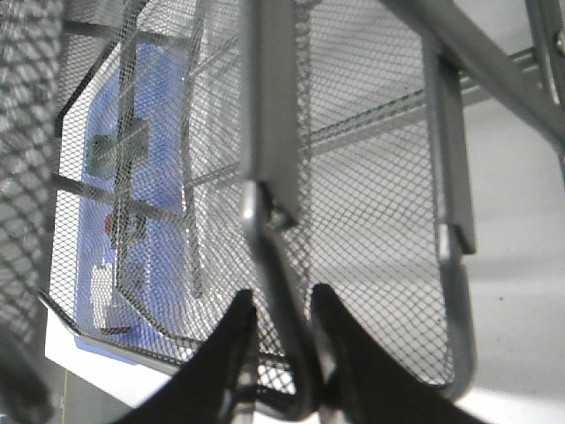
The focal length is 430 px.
What's the distance to pixel 373,198 from the camera position?
Answer:
21.3 centimetres.
Can you tell how far pixel 482,164 is from the camera?
Answer:
18.1 centimetres.
When you look at this picture and think about how far things are from the camera, which would you say is nearer, pixel 516,115 or pixel 26,99?
Answer:
Pixel 516,115.
Tell me: pixel 540,363 or pixel 438,240, which is nearer the camera?
Answer:
Pixel 438,240.
Looking at this photo, what's the depth of pixel 532,51?
Answer:
15.5 centimetres.
